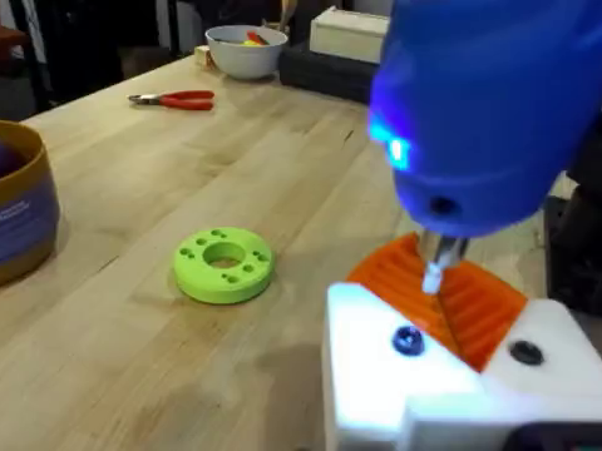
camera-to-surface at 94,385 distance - 0.317 m.
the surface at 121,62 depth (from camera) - 2.376 m.
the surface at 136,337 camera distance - 0.353 m.
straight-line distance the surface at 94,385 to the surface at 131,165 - 0.321 m.
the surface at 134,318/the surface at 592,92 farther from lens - The surface at 134,318.
